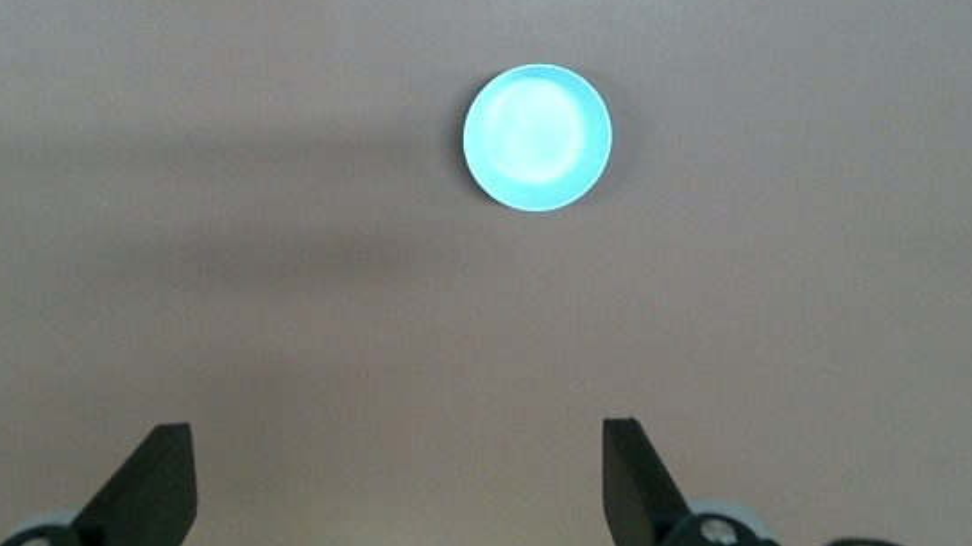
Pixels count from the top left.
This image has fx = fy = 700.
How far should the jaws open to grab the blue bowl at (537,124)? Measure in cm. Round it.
Approx. 12cm
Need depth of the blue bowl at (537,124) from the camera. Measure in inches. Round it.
Approx. 23in
